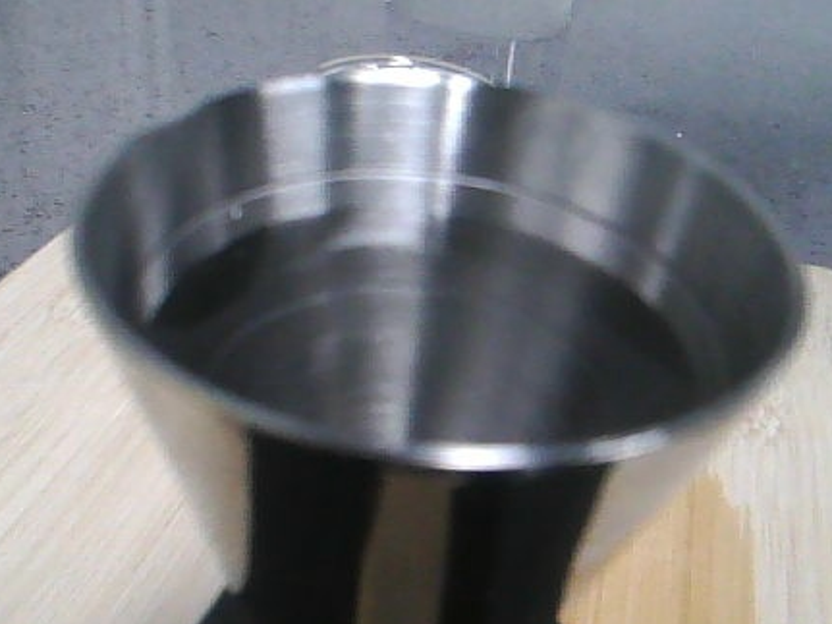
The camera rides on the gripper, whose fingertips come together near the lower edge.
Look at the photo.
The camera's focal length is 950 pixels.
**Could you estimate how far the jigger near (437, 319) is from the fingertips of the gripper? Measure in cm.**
It measures 3.6 cm.

